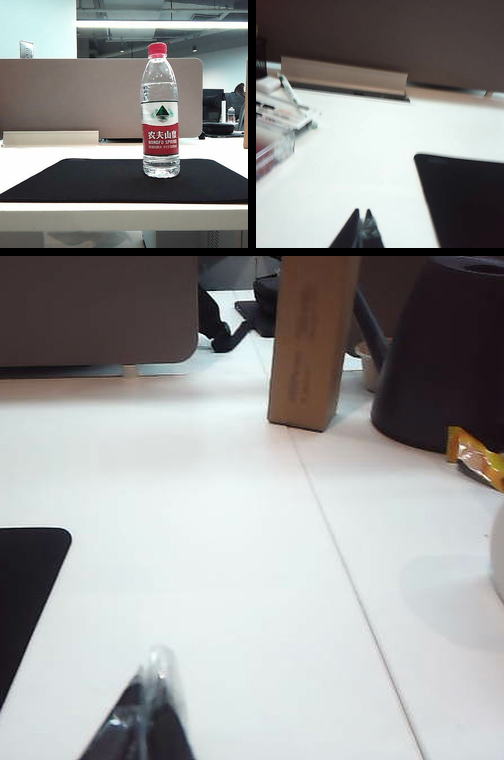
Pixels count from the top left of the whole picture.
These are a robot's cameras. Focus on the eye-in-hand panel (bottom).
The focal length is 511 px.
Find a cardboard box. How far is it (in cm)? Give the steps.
Pixel: (313, 321)
Edges: (276, 317), (350, 326)
Span in the image = √((350 − 276)² + (326 − 317)²) = 75 px
Actual span ≈ 7.6 cm
Distance = focal length × actual span / span in the image = 511 × 7.6 / 75 = 51.8 cm
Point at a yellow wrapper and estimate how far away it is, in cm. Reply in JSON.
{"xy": [483, 460], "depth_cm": 46.5}
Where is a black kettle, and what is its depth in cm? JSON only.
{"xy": [447, 348], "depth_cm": 48.2}
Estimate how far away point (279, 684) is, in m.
0.274
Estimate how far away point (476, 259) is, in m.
0.489
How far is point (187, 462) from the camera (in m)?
0.507
